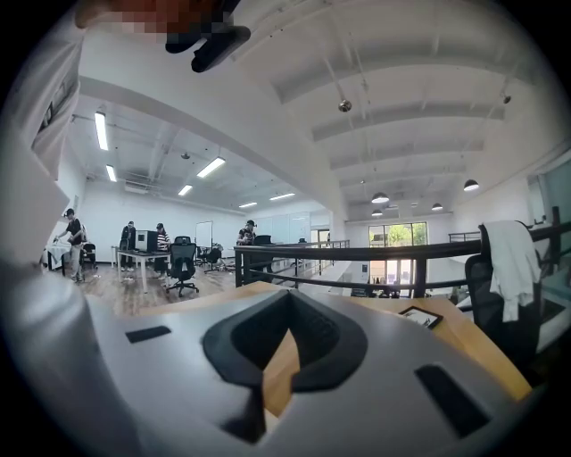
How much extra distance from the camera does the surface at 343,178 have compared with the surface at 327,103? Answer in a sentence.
The depth gap between the surface at 327,103 and the farther surface at 343,178 is 10.0 feet.

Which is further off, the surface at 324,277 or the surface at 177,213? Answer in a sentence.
Between the surface at 324,277 and the surface at 177,213, the object deeper in the scene is the surface at 177,213.

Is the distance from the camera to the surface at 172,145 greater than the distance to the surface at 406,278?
no

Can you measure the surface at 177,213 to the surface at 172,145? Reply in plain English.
Straight-line distance, the surface at 177,213 to the surface at 172,145: 11.6 feet.

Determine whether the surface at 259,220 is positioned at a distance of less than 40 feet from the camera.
yes

